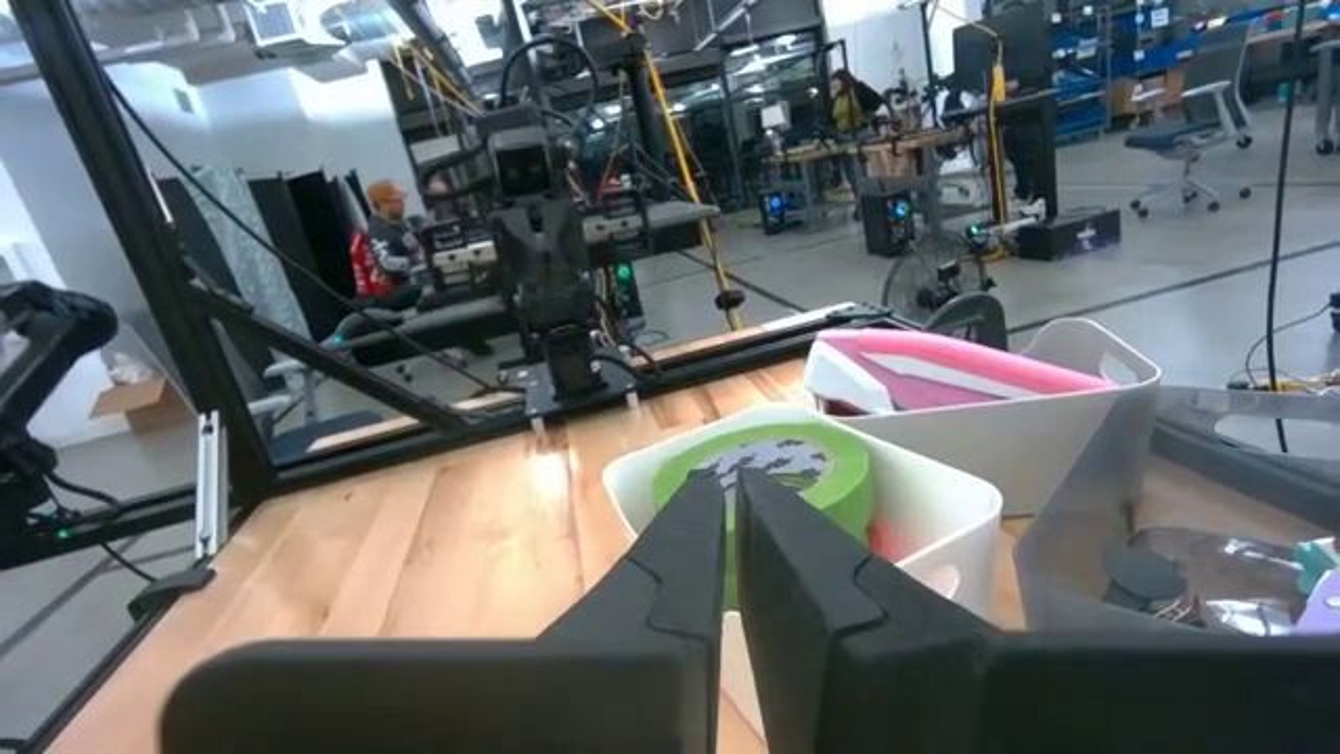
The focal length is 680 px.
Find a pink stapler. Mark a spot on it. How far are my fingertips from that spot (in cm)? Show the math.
Where the fingertips would meet: at (731, 496), depth ≈ 10.9 cm
Pink stapler: at (876, 369), depth ≈ 43.4 cm
Ahead = object depth − fingertip depth = 43.4 − 10.9 = 32.5 cm
Right of the fingertips ≈ 12.4 cm
Down from the fingertips ≈ -2.5 cm
Straight-line distance = √(ahead² + right² + down²) = √(32.5² + 12.4² + (-2.5)²) = 34.9 cm
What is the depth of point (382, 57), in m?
4.044
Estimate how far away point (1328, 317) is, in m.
2.510
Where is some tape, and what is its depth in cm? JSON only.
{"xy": [811, 457], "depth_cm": 37.2}
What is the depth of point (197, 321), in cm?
66.6
